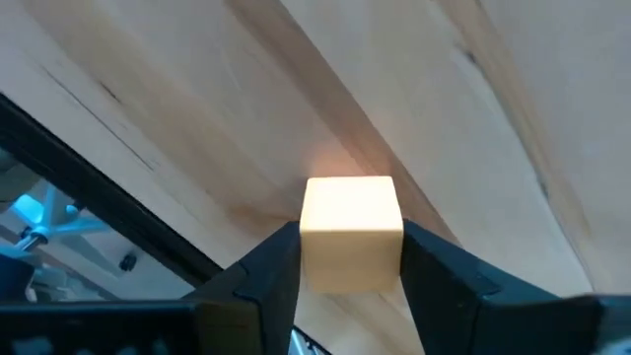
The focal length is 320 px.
The range from the camera to the small pale block at pixel [351, 213] is 9.7 cm.
The range from the camera to the spot at [485, 99] is 10.4 cm.
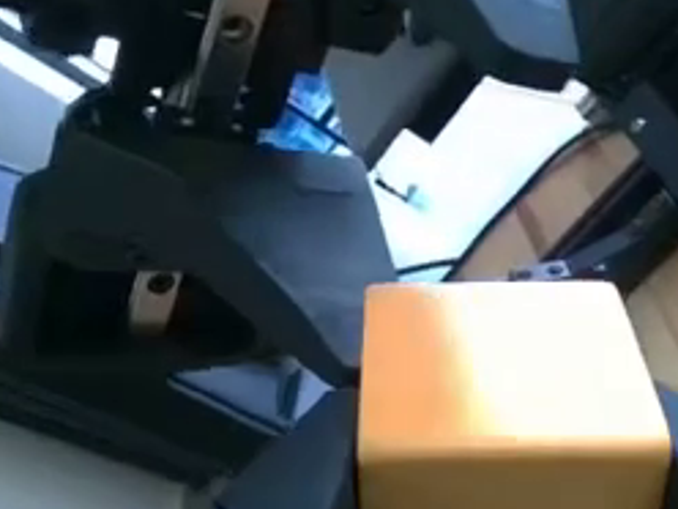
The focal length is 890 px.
The range from the camera to the spot at [127, 15] is 15.7 cm.
The range from the camera to the small orange cube block at pixel [509, 450] is 8.5 cm.
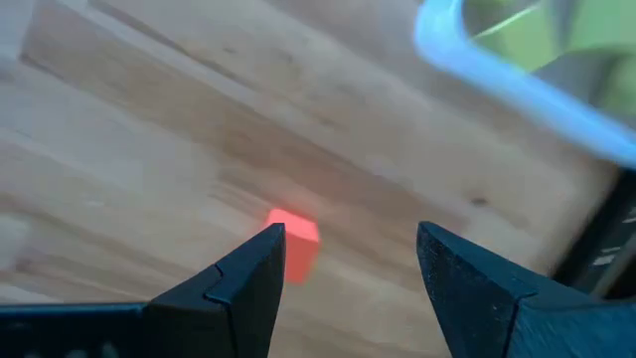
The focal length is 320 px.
The range from the camera to the red block at pixel [293, 239] is 18.5 cm.
The range from the camera to the spot at [373, 277] is 23.5 cm.
